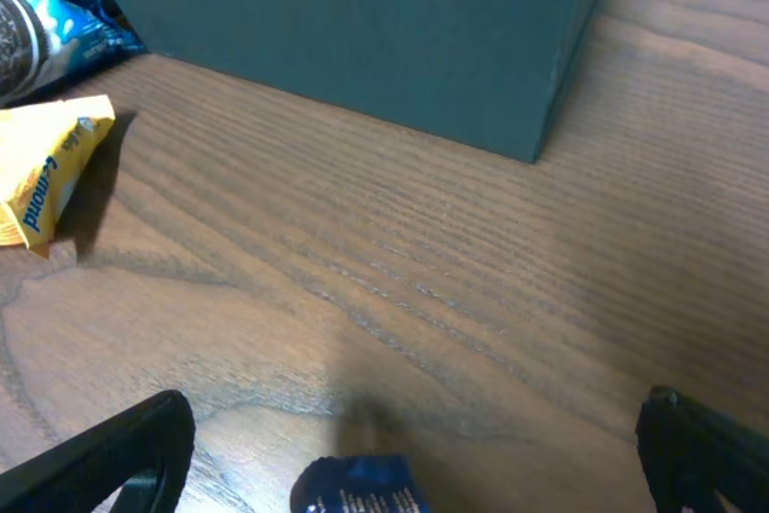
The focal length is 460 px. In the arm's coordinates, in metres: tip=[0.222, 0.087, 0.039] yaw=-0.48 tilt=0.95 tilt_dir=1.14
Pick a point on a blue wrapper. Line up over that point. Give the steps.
Blue wrapper: pixel (359, 489)
Spot straight below the gripper: (423, 453)
Error right in the picture ≈ -0.015 m
Error up in the picture ≈ -0.010 m
Picture right, in the arm's axes = (cos(yaw), sin(yaw)) = (cos(-0.48), sin(-0.48)) = (0.887, -0.462)
Picture up, in the arm's axes = (-sin(yaw), cos(yaw)) = (0.462, 0.887)
Move = error right × picture right + error up × picture up = -0.015 × (0.887, -0.462) + (-0.010) × (0.462, 0.887) = (-0.018, -0.002) m
Target = tip + move = (0.222, 0.087) + (-0.018, -0.002) = (0.204, 0.085) m
Distance to move = √((-0.018)² + (-0.002)²) = 0.018 m
Lined up before the move (within 0.02 m)? 0.018 < 0.02, so yes
